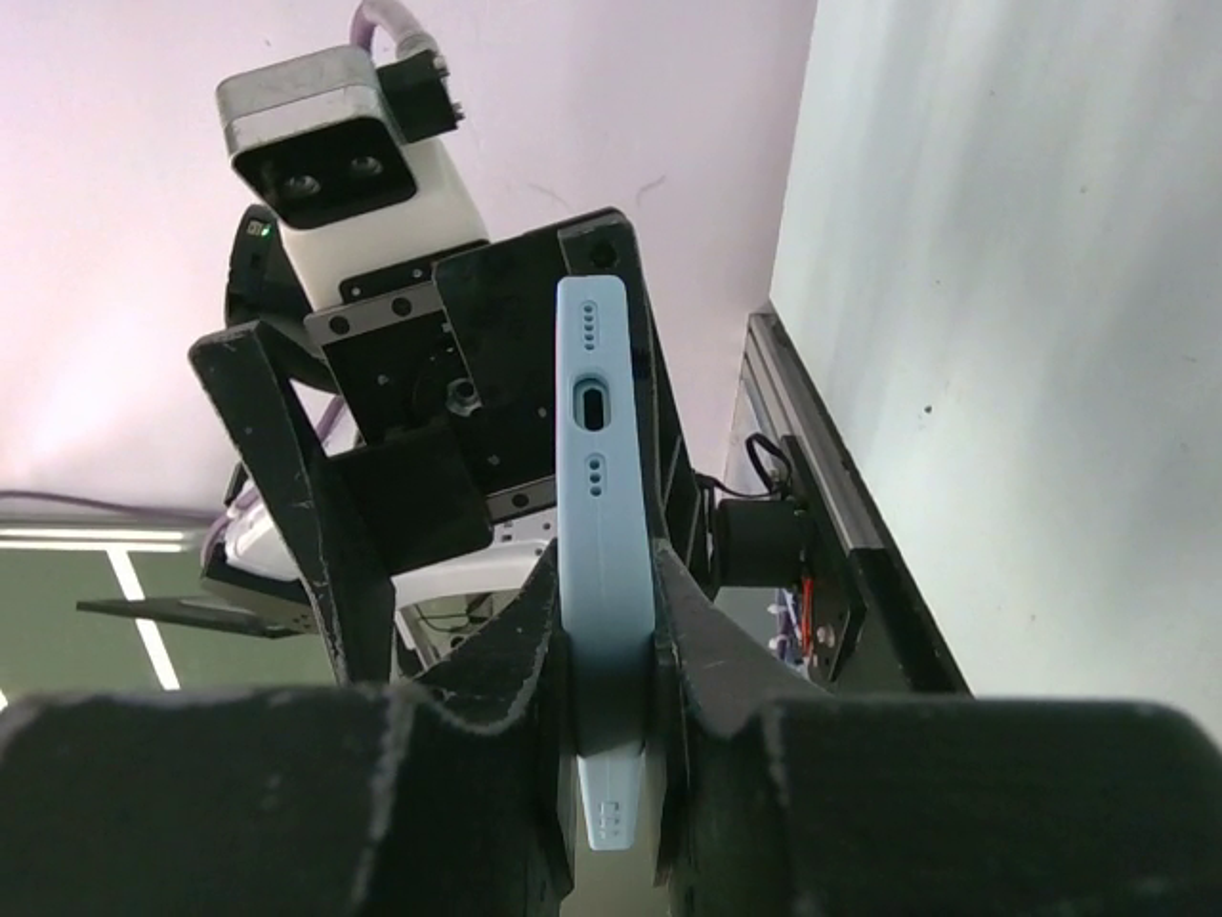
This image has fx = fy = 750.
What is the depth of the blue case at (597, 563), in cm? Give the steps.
Physical span ≈ 1.3 cm
Edge pixels: (560, 565), (650, 561)
Span in the image = √((650 − 560)² + (565 − 561)²) = 90 px
Depth = focal length × physical span / span in the image = 750 × 1.3 / 90 = 10.8 cm
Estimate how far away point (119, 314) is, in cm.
75.5
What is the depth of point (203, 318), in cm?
76.1
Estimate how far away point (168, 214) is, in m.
0.700
